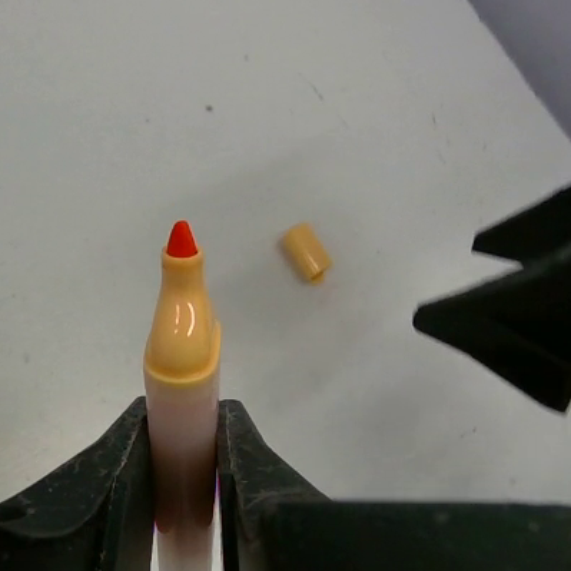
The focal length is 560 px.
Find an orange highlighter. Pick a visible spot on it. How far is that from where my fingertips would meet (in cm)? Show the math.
Where the fingertips would meet: at (189, 412), depth: about 14.9 cm
Orange highlighter: at (183, 342), depth: about 9.9 cm
Forward = object depth - fingertip depth = 9.9 - 14.9 = -5.0 cm
Right of the fingertips: about 0.1 cm
Down from the fingertips: about -1.8 cm
Straight-line distance = sqrt(forward^2 + right^2 + down^2) = sqrt((-5.0)^2 + 0.1^2 + (-1.8)^2) = 5.3 cm
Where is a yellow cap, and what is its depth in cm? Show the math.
Location: (301, 243)
Opposite edges: (291, 227), (321, 279)
Size in pixels = sqrt((321 - 291)^2 + (279 - 227)^2) = 60 px
Actual size: about 4.6 cm
Depth = focal length * actual size / size in pixels = 560 * 4.6 / 60 = 42.9 cm
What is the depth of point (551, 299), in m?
0.222
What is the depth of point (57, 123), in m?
0.401
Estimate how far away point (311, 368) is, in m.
0.404
